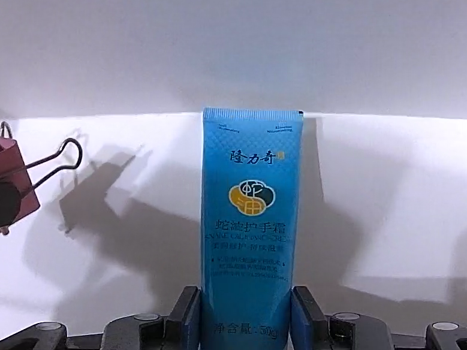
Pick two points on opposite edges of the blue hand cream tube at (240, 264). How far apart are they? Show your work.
True size: about 2.9 cm
Opposite edges: (201, 264), (292, 266)
Apparent size = sqrt((292 - 201)^2 + (266 - 264)^2) = 91 px
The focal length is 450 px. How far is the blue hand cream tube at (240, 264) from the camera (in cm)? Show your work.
Depth = focal length * true size / apparent size = 450 * 2.9 / 91 = 14.3 cm
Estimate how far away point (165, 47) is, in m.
0.18
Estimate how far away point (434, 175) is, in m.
0.20
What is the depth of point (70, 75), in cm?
20.3
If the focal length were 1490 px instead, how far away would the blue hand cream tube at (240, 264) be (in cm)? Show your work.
Depth = focal length * true size / apparent size = 1490 * 2.9 / 91 = 47.5 cm
